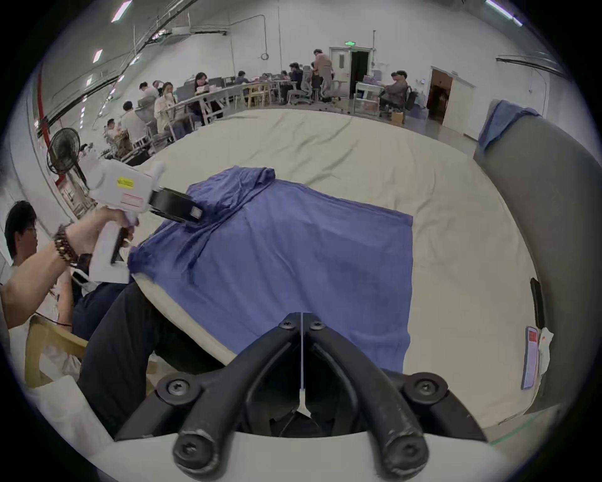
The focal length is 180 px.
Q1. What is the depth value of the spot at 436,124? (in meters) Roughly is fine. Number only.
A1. 3.97

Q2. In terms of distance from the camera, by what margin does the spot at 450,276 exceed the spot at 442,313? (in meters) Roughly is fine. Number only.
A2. 0.04

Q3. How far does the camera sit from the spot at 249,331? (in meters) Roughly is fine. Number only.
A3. 0.23

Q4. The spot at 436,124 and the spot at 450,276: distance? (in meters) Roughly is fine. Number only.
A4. 6.96

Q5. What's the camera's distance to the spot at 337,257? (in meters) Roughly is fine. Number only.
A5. 0.31

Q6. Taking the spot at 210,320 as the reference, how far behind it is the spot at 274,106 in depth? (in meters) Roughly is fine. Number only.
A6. 3.67

